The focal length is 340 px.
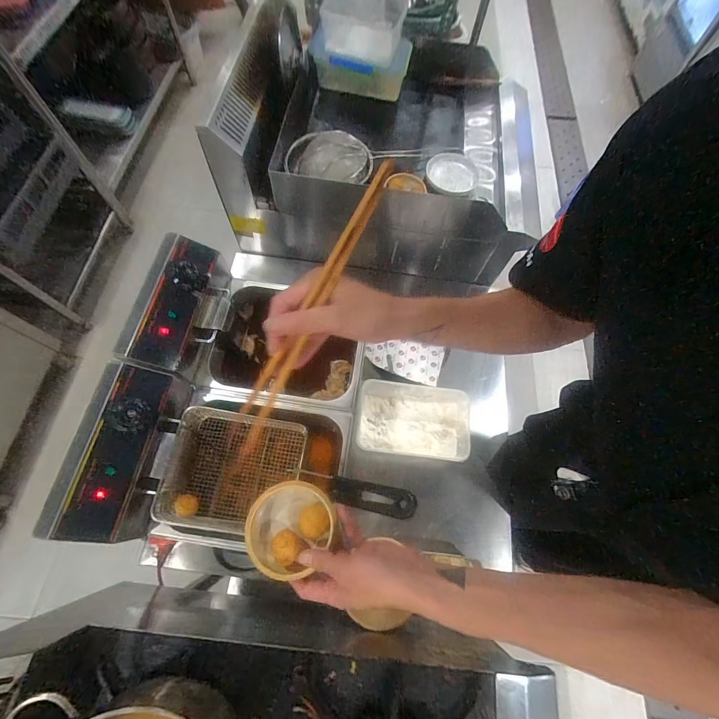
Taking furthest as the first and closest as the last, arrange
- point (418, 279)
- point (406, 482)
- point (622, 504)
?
point (418, 279)
point (406, 482)
point (622, 504)

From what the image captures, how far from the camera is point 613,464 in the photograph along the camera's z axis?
45.0 centimetres

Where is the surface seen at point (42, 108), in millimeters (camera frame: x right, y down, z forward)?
(-1118, -883, 1210)

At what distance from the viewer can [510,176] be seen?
6.912 ft

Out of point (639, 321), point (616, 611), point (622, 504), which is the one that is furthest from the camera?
point (622, 504)

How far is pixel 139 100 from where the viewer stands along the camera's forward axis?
1899mm

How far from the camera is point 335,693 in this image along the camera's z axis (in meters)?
0.487

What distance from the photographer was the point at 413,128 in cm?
94.0

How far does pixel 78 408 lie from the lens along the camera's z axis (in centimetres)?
143.4

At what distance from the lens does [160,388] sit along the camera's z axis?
606 millimetres

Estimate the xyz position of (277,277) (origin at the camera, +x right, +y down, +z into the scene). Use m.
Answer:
(-0.231, -0.231, 0.961)

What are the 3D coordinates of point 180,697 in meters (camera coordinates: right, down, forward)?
(-0.232, 0.437, 0.444)

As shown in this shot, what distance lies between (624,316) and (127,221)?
1.968 m

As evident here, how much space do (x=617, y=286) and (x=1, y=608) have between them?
1.814m

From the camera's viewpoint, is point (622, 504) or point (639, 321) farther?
point (622, 504)

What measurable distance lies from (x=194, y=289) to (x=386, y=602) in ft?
1.972

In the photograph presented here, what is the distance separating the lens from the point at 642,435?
0.418m

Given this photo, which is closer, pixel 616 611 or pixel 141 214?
pixel 616 611

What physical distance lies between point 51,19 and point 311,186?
159.8cm

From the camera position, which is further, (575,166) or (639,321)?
(575,166)

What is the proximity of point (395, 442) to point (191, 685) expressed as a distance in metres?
0.522

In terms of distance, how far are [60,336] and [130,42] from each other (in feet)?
4.933

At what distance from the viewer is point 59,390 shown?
138.8cm
